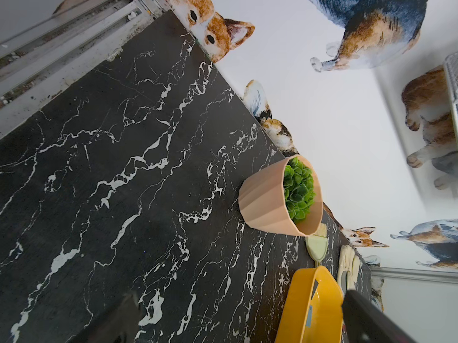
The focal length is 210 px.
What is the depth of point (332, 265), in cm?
66.1
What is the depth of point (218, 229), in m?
0.377
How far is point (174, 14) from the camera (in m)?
0.393
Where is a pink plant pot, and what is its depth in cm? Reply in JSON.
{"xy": [263, 207], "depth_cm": 36.0}
